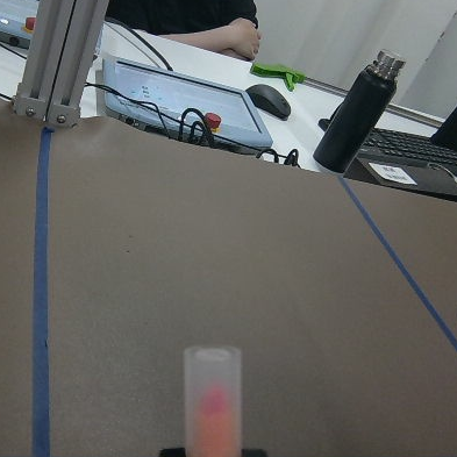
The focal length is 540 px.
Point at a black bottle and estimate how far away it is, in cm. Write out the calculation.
Location: (350, 126)
Edge pixels: (343, 101), (376, 122)
Apparent span = √((376 - 343)² + (122 - 101)²) = 39 px
True span ≈ 6.9 cm
Depth = focal length × true span / apparent span = 540 × 6.9 / 39 = 95.5 cm
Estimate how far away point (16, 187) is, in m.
0.480
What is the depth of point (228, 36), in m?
1.400
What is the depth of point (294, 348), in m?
0.439
